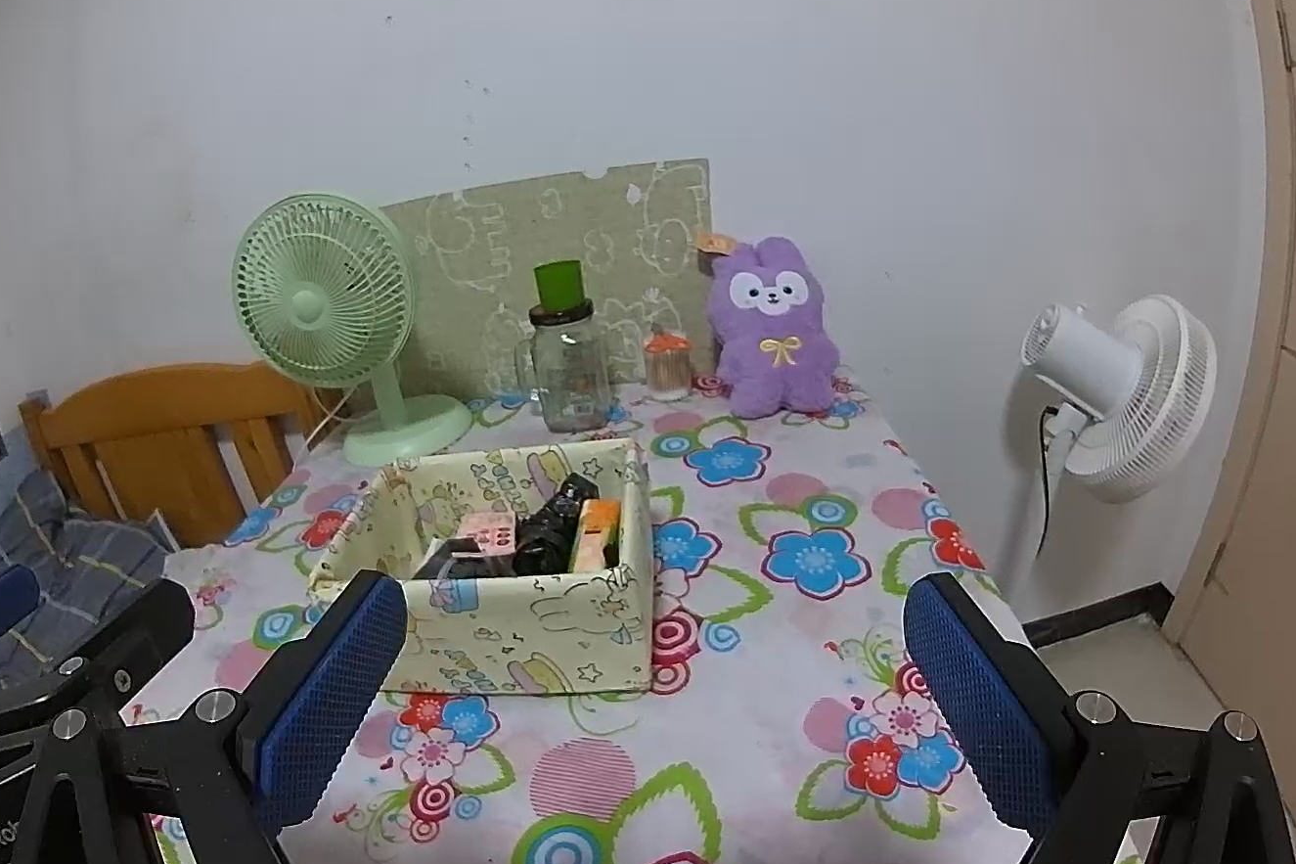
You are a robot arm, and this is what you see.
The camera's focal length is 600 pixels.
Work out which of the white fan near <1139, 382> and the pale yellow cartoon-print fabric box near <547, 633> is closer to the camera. pale yellow cartoon-print fabric box
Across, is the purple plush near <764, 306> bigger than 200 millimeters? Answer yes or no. No
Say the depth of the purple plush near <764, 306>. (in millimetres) 659
